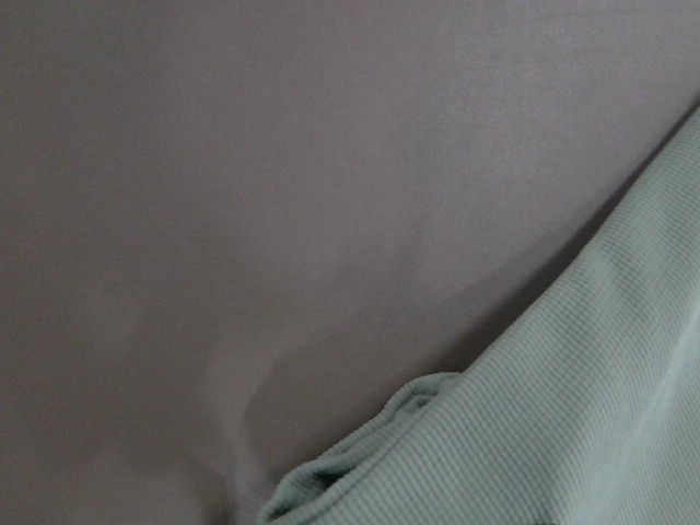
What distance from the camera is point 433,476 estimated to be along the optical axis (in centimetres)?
15.0

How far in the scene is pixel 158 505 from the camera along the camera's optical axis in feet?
0.48

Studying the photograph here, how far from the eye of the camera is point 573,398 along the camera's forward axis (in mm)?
163

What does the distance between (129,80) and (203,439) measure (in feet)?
0.35

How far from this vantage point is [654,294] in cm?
18.4

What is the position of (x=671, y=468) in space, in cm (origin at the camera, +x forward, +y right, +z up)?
(18.8, 11.9, -7.5)

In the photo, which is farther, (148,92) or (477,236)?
(477,236)

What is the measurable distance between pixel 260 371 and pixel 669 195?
16.5cm

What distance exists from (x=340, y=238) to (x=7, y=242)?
0.09m

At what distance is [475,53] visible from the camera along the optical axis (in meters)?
0.18

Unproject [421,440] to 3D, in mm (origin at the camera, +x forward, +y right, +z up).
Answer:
(153, 21, -53)

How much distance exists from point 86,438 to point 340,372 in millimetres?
75

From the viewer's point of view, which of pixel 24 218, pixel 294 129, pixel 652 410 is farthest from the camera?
pixel 652 410

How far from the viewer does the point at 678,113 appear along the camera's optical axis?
0.20m

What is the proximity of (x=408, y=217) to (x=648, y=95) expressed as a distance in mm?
112

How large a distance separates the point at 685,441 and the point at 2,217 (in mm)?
240

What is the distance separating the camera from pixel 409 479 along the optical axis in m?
0.15

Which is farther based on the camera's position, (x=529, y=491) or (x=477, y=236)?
(x=477, y=236)

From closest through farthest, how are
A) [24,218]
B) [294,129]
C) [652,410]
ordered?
[24,218] → [294,129] → [652,410]

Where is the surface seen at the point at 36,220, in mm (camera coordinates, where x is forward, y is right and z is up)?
(140, -86, 12)

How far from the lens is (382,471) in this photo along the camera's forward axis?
0.488 ft

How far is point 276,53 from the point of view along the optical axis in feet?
0.52

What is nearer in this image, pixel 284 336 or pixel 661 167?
pixel 284 336
